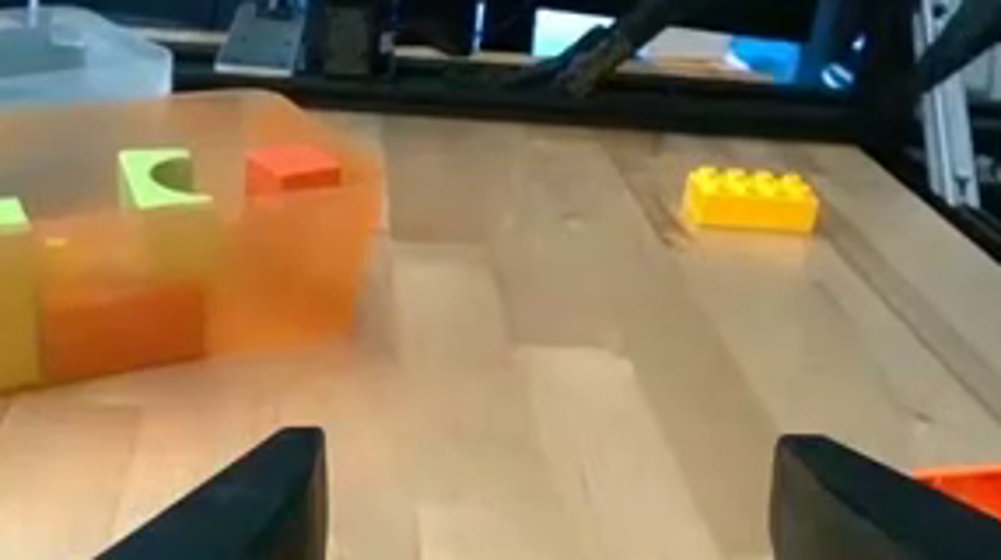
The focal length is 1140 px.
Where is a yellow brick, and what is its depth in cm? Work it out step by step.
Location: (733, 197)
Endpoints: (683, 194), (816, 204)
Size in the image = √((816 - 683)² + (204 - 194)²) = 133 px
Actual size ≈ 7.1 cm
Distance from the camera = focal length × actual size / size in the image = 1140 × 7.1 / 133 = 60.9 cm
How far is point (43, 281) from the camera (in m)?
0.40
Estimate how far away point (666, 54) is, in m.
0.87
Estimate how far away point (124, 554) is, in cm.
7.7
